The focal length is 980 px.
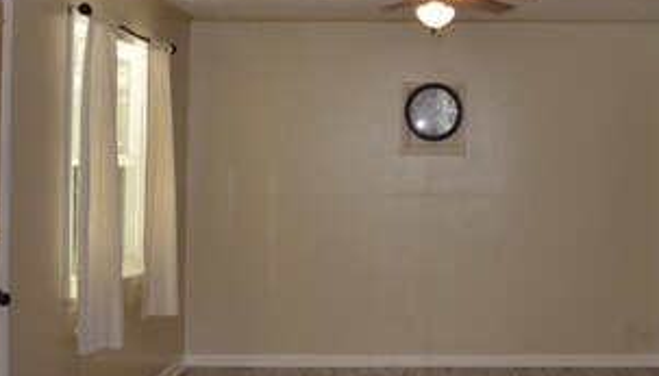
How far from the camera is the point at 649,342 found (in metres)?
6.87

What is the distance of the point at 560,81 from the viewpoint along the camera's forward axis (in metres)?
6.94

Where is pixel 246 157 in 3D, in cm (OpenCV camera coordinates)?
(-58, -21, 712)

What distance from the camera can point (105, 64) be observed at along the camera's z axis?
4879mm

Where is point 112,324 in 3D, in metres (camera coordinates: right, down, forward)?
(-1.05, 0.67, 4.90)

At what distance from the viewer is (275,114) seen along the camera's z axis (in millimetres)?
7113

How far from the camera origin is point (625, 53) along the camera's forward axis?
6.88m

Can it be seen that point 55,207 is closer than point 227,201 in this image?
Yes

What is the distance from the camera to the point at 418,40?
7.02m

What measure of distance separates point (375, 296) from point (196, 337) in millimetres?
1321

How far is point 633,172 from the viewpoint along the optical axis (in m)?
6.88

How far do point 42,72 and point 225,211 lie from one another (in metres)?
2.87

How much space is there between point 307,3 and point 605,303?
117 inches

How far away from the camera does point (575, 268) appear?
272 inches

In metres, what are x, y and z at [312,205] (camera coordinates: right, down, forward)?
(-0.12, 0.13, 7.07)

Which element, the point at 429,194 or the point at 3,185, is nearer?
the point at 3,185

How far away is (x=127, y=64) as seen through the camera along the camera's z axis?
5873mm

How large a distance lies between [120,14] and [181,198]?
1878 mm

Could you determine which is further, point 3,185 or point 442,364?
point 442,364

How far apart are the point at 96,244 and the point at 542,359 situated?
3514 mm

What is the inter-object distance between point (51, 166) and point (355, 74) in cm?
301
